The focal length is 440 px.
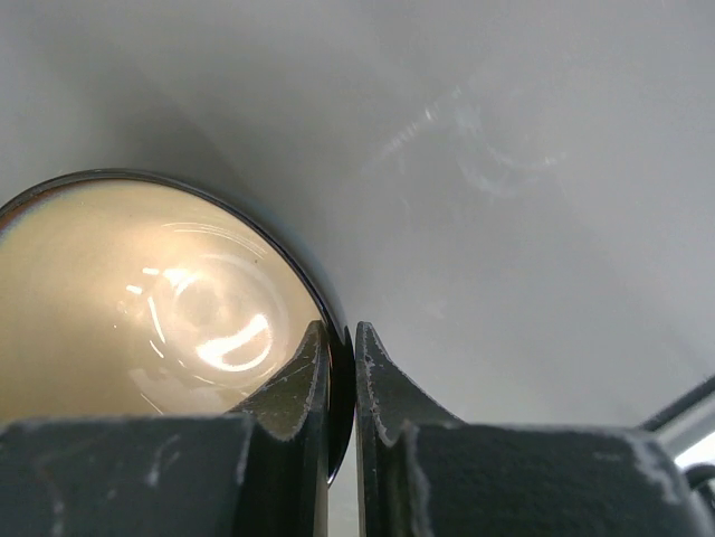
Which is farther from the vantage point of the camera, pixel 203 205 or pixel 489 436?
pixel 203 205

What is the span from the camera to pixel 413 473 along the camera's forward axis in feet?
0.10

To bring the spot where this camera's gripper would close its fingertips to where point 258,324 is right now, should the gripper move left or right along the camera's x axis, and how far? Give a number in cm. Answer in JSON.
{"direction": "left", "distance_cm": 3.6}

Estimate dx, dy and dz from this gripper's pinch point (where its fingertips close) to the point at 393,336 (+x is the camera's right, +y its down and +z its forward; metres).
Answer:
(0.020, 0.008, 0.048)

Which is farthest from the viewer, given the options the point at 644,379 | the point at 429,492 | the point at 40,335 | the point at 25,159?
the point at 644,379

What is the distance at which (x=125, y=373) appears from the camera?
0.17 m

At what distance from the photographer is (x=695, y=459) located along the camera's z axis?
0.702ft

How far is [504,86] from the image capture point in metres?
0.17

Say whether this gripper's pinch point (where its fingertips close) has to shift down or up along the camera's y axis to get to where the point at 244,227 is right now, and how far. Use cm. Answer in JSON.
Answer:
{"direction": "up", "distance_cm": 3.6}

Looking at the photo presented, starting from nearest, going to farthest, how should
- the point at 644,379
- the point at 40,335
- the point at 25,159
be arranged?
1. the point at 40,335
2. the point at 25,159
3. the point at 644,379

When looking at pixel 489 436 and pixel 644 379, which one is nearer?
pixel 489 436

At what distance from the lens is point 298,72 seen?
16.7 centimetres

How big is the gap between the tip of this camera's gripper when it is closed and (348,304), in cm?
4.4

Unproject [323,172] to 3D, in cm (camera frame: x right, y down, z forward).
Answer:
(-1.4, -4.0, 17.7)

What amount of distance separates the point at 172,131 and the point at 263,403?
0.13 metres

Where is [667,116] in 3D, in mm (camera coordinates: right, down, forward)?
(124, -62, 173)

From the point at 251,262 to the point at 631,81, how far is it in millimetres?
164

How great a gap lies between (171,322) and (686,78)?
22.4 cm

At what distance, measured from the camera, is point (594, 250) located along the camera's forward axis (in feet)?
0.61

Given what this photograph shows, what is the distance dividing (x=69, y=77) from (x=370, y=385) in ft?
0.55

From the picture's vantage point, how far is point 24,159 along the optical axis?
0.17 meters

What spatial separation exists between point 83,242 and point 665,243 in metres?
0.23

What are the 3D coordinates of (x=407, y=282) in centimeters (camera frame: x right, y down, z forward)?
(2.2, 0.4, 19.0)

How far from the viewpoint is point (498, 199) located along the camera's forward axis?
7.12 inches

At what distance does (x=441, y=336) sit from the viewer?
7.75 inches

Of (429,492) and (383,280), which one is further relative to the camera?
(383,280)
